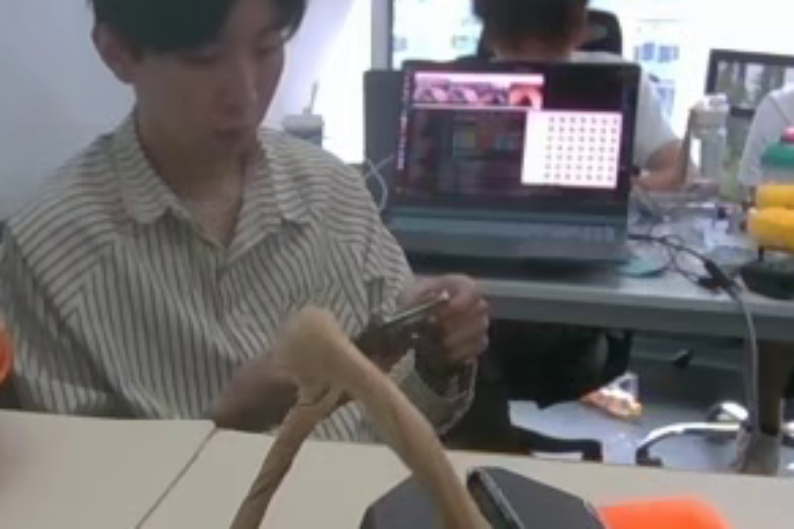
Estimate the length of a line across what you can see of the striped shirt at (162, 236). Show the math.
Actual size ≈ 24.1 cm
Endpoints: (104, 133), (237, 368)
Apparent size = √((237 − 104)² + (368 − 133)²) = 270 px
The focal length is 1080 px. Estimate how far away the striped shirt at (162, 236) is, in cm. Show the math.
Distance from the camera = focal length × actual size / apparent size = 1080 × 24.1 / 270 = 96.4 cm
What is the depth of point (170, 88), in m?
0.907
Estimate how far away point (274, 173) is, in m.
1.000
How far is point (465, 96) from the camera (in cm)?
139.6
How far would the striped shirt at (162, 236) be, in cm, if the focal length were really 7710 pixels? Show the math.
Distance from the camera = focal length × actual size / apparent size = 7710 × 24.1 / 270 = 688.2 cm
